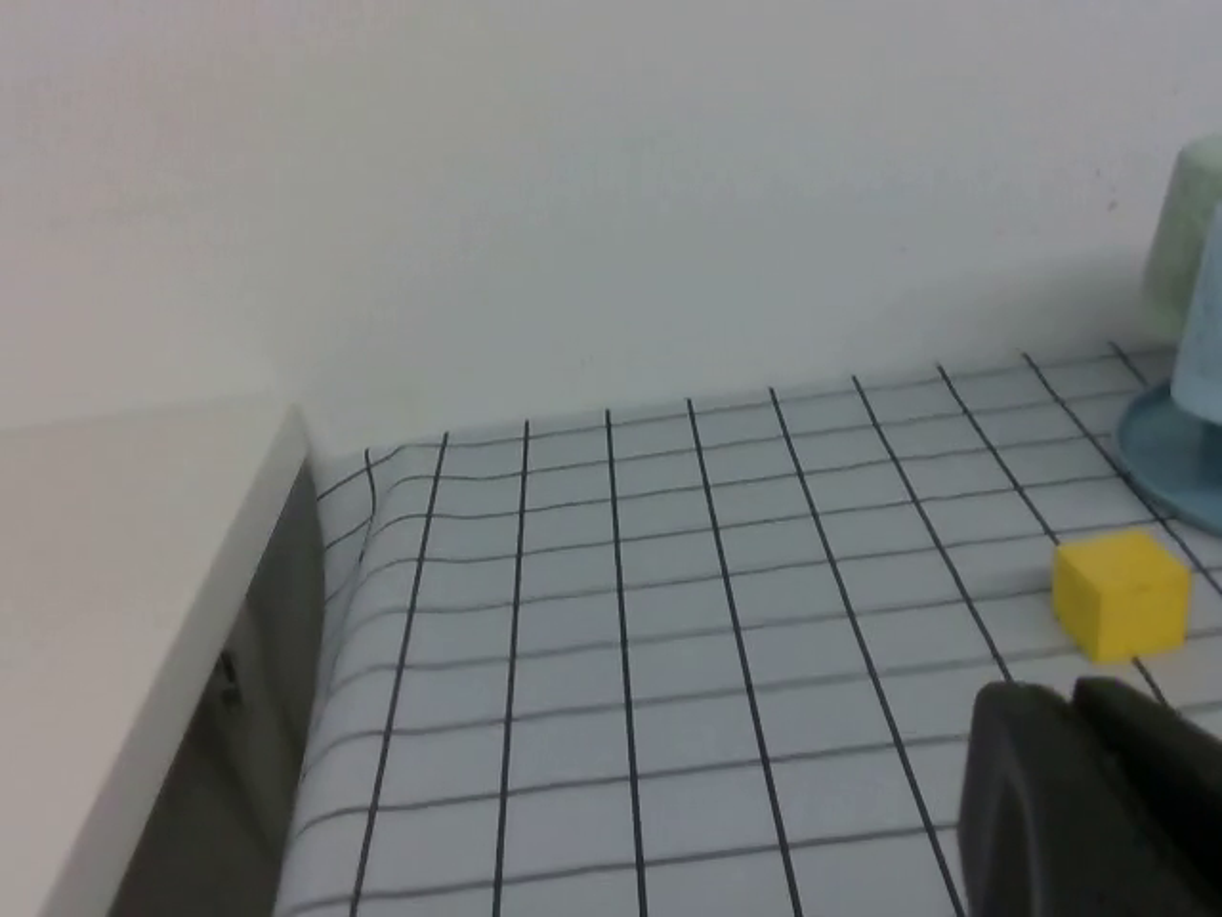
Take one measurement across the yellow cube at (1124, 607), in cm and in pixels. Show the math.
Real size ≈ 5.3 cm
Edge pixels: (1113, 534), (1133, 658)
Apparent size = sqrt((1133 - 1113)^2 + (658 - 534)^2) = 126 px
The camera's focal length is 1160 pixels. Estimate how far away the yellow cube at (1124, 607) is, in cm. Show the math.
Distance from the camera = focal length * real size / apparent size = 1160 * 5.3 / 126 = 48.8 cm
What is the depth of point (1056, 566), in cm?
51.1
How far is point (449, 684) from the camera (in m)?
0.54
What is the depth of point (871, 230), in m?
0.71
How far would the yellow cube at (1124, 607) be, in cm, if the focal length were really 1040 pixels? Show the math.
Distance from the camera = focal length * real size / apparent size = 1040 * 5.3 / 126 = 43.7 cm
